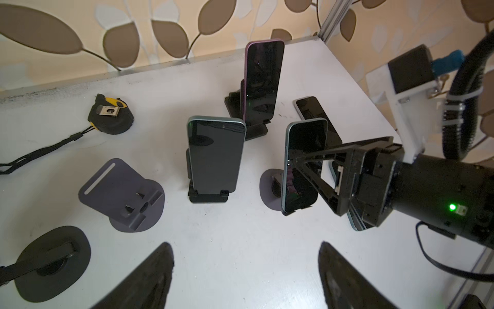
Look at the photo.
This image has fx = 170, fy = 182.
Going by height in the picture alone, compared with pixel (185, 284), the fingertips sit higher.
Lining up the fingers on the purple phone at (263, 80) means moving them 35 millimeters to the right and 59 millimeters up.
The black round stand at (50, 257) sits 225 millimeters from the camera.
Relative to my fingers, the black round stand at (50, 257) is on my left.
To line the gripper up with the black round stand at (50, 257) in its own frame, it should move 255 millimeters to the left and 127 millimeters down.
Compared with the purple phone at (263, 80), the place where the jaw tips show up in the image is lower.
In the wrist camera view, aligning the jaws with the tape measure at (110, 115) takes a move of 242 millimeters to the left and 6 millimeters up.
